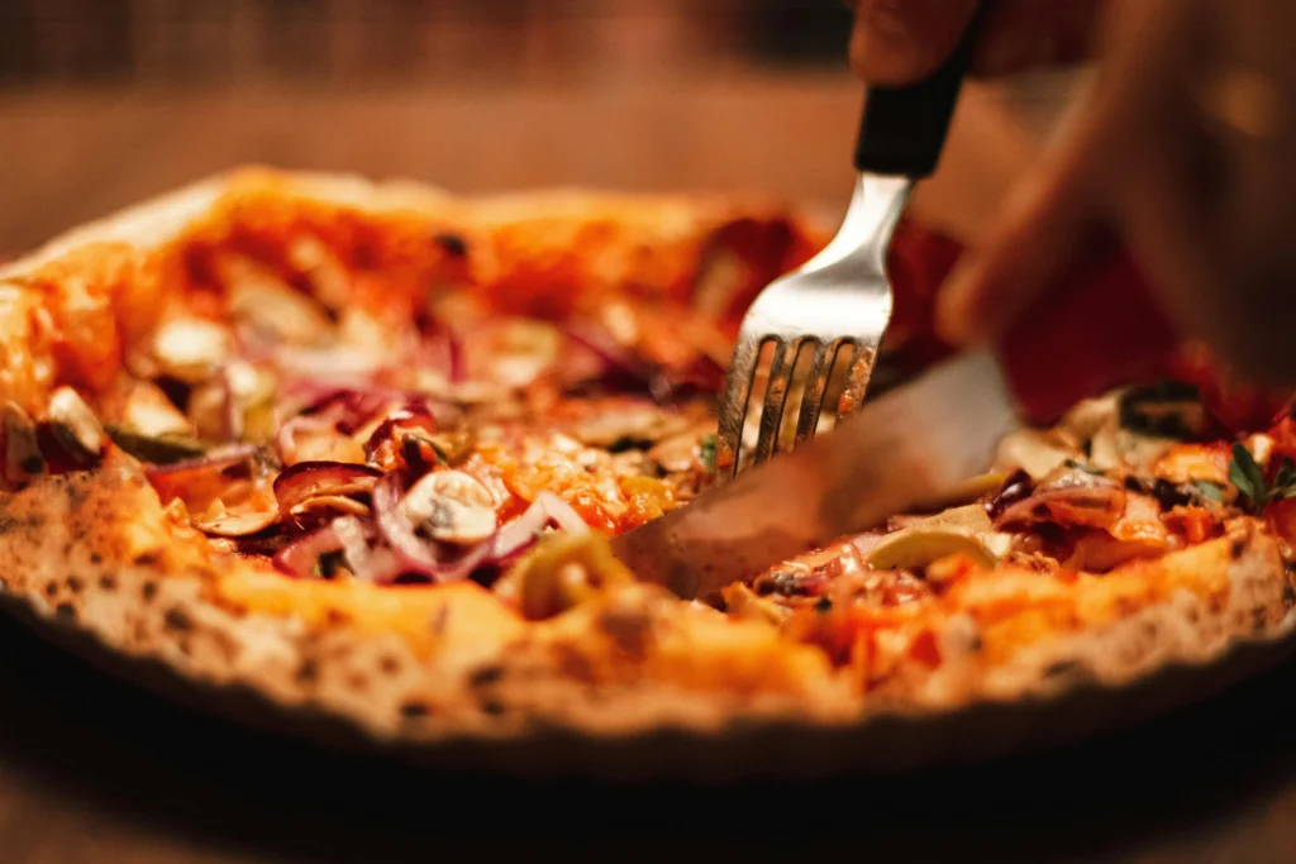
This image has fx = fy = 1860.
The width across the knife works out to 2.4cm.
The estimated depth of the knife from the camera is 40.8cm.
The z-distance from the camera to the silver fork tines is 43.2cm.
